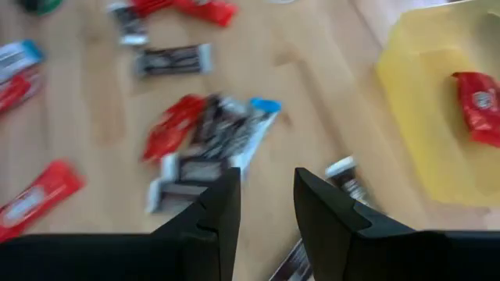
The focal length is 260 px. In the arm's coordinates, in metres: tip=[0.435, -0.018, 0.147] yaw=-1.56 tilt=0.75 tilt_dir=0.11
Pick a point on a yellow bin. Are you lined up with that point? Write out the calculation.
Yellow bin: pixel (445, 36)
Where the gripper would land, going straight down: (272, 215)
Offset right in the image ~ 0.197 m
Offset up in the image ~ 0.188 m
Image right, in the arm's axes = (cos(yaw), sin(yaw)) = (cos(-1.56), sin(-1.56)) = (0.011, -1.000)
Image up, in the arm's axes = (-sin(yaw), cos(yaw)) = (1.000, 0.011)
Move = offset right * image right + offset up * image up = 0.197 * (0.011, -1.000) + 0.188 * (1.000, 0.011) = (0.190, -0.195) m
Target = tip + move = (0.435, -0.018) + (0.190, -0.195) = (0.625, -0.213) m
Distance to move = sqrt(0.190**2 + (-0.195)**2) = 0.272 m
Lined up (within 0.02 m)? 0.272 >= 0.02, so no
